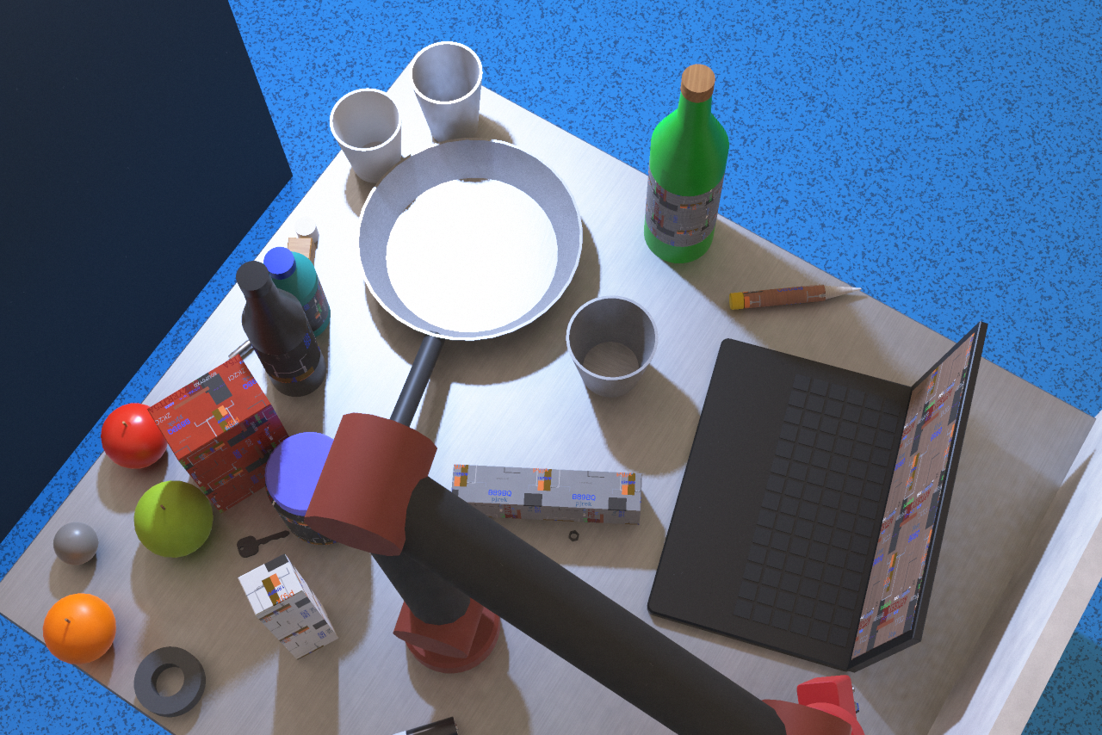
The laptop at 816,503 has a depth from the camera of 1.47 m.
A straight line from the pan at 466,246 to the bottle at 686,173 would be 0.29 m long.
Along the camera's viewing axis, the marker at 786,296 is 1.55 m out.
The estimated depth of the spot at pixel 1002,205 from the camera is 2.30 m.
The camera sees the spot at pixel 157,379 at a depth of 2.22 m.
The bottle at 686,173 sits 1.41 m from the camera.
